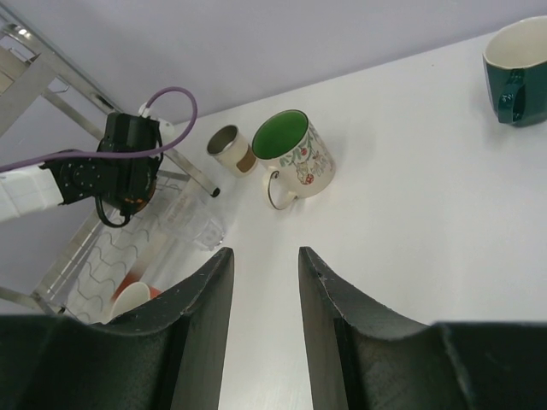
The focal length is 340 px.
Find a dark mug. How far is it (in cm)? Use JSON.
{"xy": [515, 55], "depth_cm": 39.5}
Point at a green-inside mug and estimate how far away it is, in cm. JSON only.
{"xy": [301, 160], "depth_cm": 50.1}
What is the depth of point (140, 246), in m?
0.658
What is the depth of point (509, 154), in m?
0.427
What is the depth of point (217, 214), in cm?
66.6
